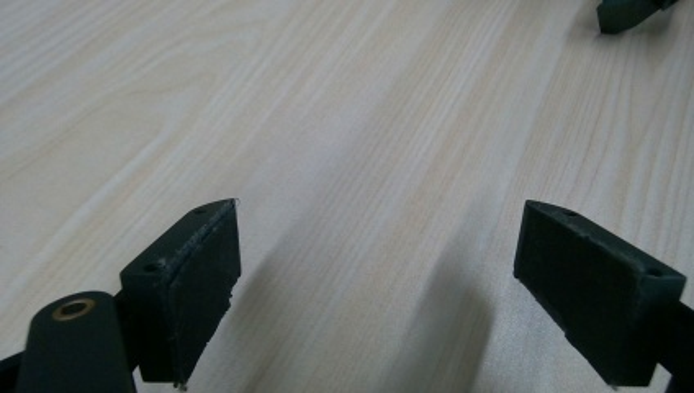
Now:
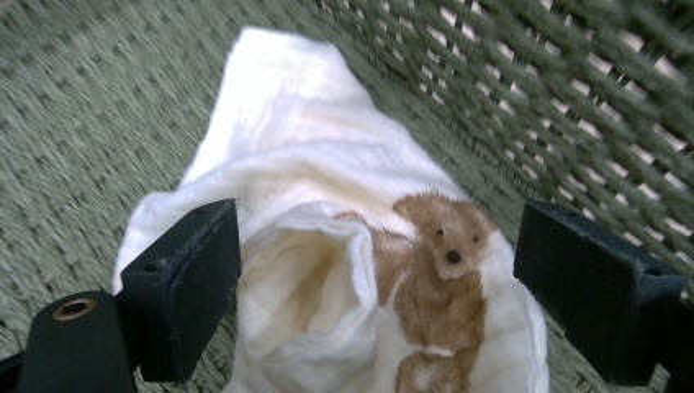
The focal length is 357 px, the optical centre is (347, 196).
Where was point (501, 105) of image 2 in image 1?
out of view
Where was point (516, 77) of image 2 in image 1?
out of view
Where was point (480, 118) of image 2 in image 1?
out of view
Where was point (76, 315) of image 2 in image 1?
on the gripper
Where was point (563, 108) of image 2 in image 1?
out of view
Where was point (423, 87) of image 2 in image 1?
out of view
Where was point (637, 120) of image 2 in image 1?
out of view
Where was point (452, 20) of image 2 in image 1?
out of view
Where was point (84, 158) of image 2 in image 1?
out of view
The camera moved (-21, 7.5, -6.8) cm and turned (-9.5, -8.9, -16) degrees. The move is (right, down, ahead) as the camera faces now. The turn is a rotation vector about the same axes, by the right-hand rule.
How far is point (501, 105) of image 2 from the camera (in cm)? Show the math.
In image 1: out of view, so can't triangulate
Depth by eye ≈ 13.3 cm
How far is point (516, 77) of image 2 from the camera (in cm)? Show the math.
In image 1: out of view, so can't triangulate
Depth by eye ≈ 11.9 cm
